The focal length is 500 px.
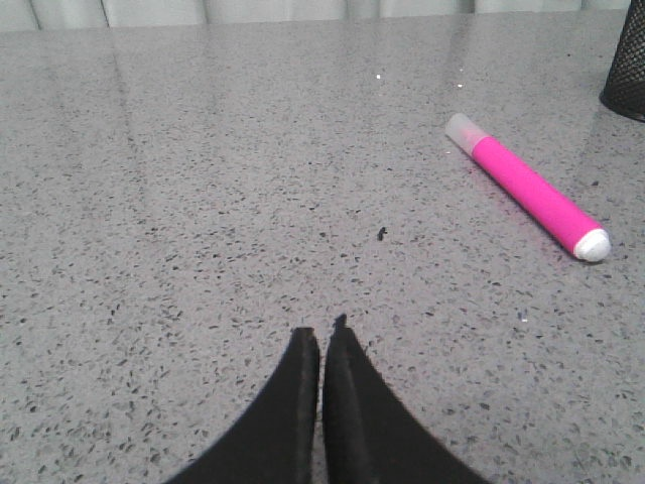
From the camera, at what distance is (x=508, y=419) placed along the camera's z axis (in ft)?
0.502

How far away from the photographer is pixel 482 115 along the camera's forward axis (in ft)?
1.125

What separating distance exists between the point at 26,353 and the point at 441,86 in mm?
330

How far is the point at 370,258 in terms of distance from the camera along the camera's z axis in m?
0.217

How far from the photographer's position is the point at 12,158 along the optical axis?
11.97 inches

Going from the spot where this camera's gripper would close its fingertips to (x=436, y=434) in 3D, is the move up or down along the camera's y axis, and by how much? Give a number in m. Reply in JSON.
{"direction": "down", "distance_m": 0.030}

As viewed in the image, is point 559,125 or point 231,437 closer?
point 231,437

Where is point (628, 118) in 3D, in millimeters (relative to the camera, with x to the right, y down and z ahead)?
(201, -68, 330)

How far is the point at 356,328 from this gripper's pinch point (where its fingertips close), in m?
0.069

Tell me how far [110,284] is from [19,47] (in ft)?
1.398

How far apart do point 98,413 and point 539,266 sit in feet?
0.576

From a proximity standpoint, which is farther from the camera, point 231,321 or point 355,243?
point 355,243

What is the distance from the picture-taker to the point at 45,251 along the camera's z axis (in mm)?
227

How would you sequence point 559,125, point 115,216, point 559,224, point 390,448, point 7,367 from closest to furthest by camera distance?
point 390,448 < point 7,367 < point 559,224 < point 115,216 < point 559,125

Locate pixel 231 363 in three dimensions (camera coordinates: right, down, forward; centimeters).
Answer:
(-3.2, 4.9, 17.2)

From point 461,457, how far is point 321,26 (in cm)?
50.0

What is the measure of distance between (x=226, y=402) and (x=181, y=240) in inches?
3.67

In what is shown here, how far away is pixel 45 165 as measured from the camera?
295 millimetres

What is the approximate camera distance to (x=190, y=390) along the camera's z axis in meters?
0.164

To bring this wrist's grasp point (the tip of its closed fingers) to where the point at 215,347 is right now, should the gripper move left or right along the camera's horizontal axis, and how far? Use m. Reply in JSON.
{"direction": "left", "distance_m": 0.038}

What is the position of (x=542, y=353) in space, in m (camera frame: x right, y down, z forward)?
(0.076, 0.045, 0.173)

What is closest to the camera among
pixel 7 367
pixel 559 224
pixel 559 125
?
pixel 7 367

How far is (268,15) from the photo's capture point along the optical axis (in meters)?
0.574

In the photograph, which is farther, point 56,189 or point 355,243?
point 56,189

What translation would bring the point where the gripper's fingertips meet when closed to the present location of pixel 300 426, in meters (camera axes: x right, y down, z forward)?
(-0.003, -0.003, -0.042)

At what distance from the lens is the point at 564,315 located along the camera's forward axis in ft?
0.616
